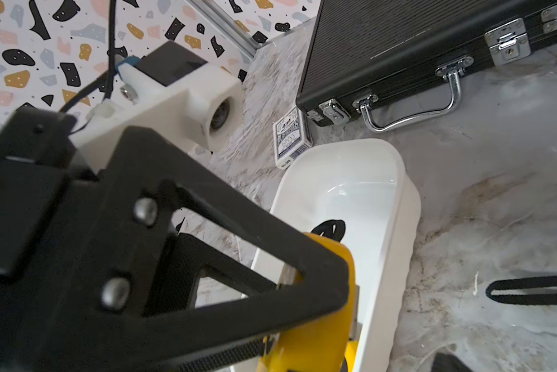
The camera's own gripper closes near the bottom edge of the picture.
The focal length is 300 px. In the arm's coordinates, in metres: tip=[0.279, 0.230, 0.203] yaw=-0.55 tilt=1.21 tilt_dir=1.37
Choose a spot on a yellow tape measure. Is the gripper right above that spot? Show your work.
Yellow tape measure: at (311, 341)
Going straight down, the gripper lands at: (307, 371)
Error right in the image ≈ 0.005 m
Error up in the image ≈ 0.007 m
Image right, in the arm's axes = (cos(yaw), sin(yaw)) = (cos(-0.55), sin(-0.55)) = (0.853, -0.523)
Image up, in the arm's axes = (-sin(yaw), cos(yaw)) = (0.523, 0.853)
Move = error right * image right + error up * image up = 0.005 * (0.853, -0.523) + 0.007 * (0.523, 0.853) = (0.008, 0.003) m
New position = tip + move = (0.279, 0.230) + (0.008, 0.003) = (0.287, 0.233) m
Length of the move = sqrt(0.008^2 + 0.003^2) = 0.009 m
Lined up (within 0.02 m)? 0.009 < 0.02, so yes
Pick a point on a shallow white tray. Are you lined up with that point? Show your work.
Shallow white tray: at (351, 192)
Going straight down, the gripper lands at: (307, 371)
Error right in the image ≈ -0.090 m, ignoring height (the point only appears right of the landing spot because of the viewpoint)
Error up in the image ≈ 0.203 m
Image right, in the arm's axes = (cos(yaw), sin(yaw)) = (cos(-0.55), sin(-0.55)) = (0.853, -0.523)
Image up, in the arm's axes = (-sin(yaw), cos(yaw)) = (0.523, 0.853)
Move = error right * image right + error up * image up = -0.090 * (0.853, -0.523) + 0.203 * (0.523, 0.853) = (0.029, 0.220) m
New position = tip + move = (0.279, 0.230) + (0.029, 0.220) = (0.308, 0.450) m
Length of the move = sqrt(0.029^2 + 0.220^2) = 0.222 m
Lined up (within 0.02 m)? 0.222 >= 0.02, so no
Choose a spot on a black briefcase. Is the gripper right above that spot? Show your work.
Black briefcase: at (440, 19)
Going straight down, the gripper lands at: (307, 371)
Error right in the image ≈ 0.066 m
Error up in the image ≈ 0.280 m
Image right, in the arm's axes = (cos(yaw), sin(yaw)) = (cos(-0.55), sin(-0.55)) = (0.853, -0.523)
Image up, in the arm's axes = (-sin(yaw), cos(yaw)) = (0.523, 0.853)
Move = error right * image right + error up * image up = 0.066 * (0.853, -0.523) + 0.280 * (0.523, 0.853) = (0.203, 0.204) m
New position = tip + move = (0.279, 0.230) + (0.203, 0.204) = (0.482, 0.434) m
Length of the move = sqrt(0.203^2 + 0.204^2) = 0.288 m
Lined up (within 0.02 m)? 0.288 >= 0.02, so no
